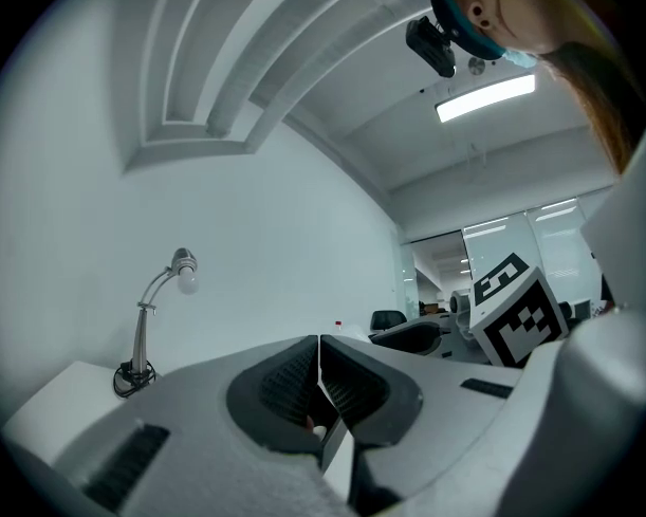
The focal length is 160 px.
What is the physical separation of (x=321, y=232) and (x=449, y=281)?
5.979 metres

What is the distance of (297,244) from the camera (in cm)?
88.9

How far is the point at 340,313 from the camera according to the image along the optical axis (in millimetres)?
1038

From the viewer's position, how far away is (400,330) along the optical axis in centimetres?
18.5

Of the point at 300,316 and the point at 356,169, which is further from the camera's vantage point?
the point at 356,169

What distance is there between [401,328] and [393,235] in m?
2.228

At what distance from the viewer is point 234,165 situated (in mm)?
682

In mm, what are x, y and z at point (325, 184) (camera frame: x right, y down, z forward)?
(19, -592, 1206)

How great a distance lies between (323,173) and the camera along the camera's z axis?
1.221 metres

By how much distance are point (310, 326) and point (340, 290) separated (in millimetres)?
351

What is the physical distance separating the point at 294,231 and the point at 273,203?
0.193m

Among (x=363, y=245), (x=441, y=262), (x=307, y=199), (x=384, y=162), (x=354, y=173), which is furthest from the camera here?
(x=441, y=262)

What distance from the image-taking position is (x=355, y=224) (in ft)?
4.643

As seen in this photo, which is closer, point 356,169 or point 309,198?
point 309,198

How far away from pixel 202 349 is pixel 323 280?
0.715 metres

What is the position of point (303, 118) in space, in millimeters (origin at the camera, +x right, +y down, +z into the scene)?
(-200, -1548, 1428)

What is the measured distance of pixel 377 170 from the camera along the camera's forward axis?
8.289 feet

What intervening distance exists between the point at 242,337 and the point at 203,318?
17.6 centimetres

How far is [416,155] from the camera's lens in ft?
7.026

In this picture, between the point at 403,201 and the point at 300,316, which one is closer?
the point at 300,316

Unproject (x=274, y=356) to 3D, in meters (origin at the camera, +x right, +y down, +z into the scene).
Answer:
(-0.024, 0.049, 0.070)

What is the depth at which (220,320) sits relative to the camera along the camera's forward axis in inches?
20.93

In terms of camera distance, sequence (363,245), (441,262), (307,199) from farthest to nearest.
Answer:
(441,262), (363,245), (307,199)
